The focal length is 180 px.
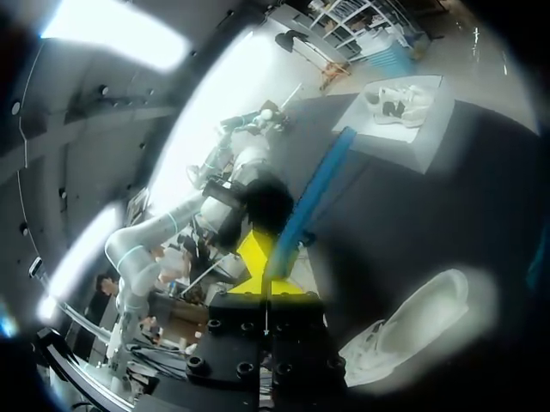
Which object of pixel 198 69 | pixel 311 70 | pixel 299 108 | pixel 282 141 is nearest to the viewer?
pixel 282 141

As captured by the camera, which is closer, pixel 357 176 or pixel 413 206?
pixel 413 206

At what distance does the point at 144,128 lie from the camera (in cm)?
351.0

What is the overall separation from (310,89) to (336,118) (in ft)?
12.946

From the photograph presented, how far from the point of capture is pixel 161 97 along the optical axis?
312.1cm

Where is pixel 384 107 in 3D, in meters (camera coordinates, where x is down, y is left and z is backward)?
(-0.320, -0.367, -0.425)

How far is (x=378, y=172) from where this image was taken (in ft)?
1.462

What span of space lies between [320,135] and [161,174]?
190.42 inches

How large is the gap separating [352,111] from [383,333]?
691 mm

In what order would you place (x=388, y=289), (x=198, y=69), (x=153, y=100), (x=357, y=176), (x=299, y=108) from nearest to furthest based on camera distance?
(x=388, y=289), (x=357, y=176), (x=299, y=108), (x=153, y=100), (x=198, y=69)

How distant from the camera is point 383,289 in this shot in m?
0.283

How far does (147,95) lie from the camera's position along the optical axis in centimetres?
260.3

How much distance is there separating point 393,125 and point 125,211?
15.880 feet

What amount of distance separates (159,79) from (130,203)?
2919 mm

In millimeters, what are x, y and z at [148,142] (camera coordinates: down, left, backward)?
(-1809, 3315, -3928)

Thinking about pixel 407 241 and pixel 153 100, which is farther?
pixel 153 100

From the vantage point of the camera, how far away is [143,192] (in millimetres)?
3982

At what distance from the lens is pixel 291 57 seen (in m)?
3.331

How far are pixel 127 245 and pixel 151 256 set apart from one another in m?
0.083

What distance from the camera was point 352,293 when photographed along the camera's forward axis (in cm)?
34.3

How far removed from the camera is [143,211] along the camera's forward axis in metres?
4.486

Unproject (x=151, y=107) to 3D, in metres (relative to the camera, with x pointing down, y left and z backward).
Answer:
(-2.015, 2.359, -2.660)

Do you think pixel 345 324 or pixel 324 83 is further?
pixel 324 83
